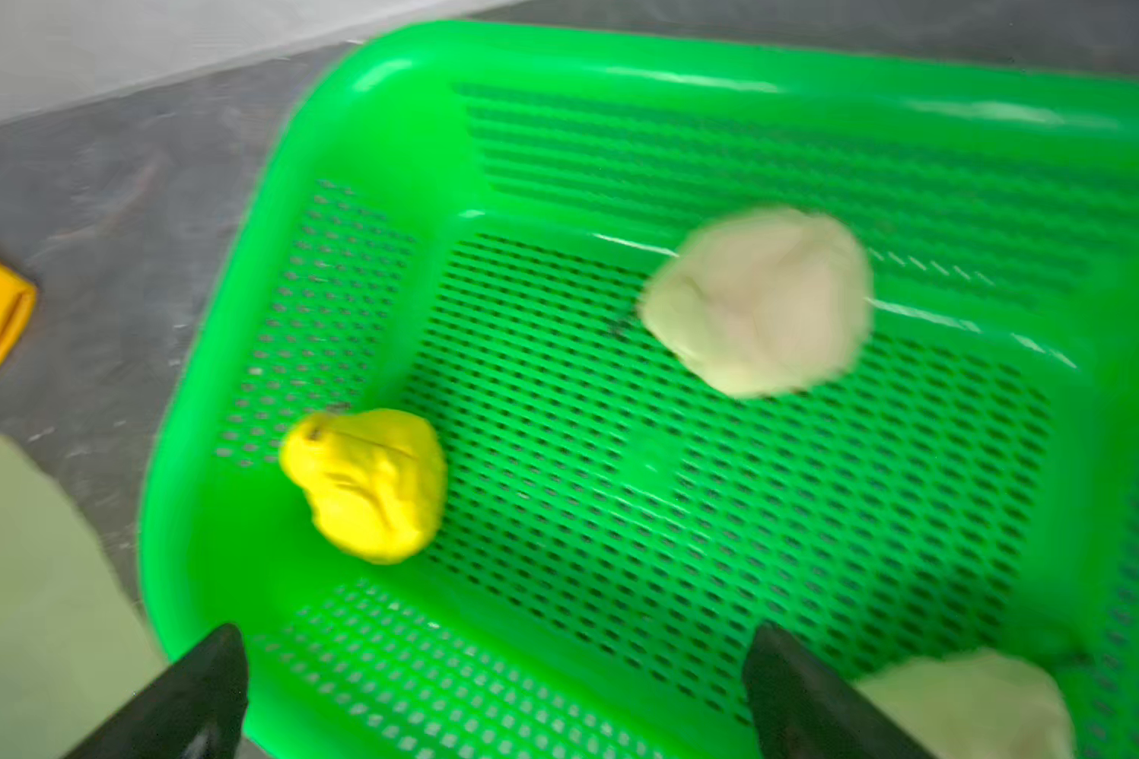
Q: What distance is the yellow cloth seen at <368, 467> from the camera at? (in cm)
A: 22.9
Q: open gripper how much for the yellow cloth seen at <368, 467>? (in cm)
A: 6.5
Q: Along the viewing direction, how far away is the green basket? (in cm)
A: 20.3
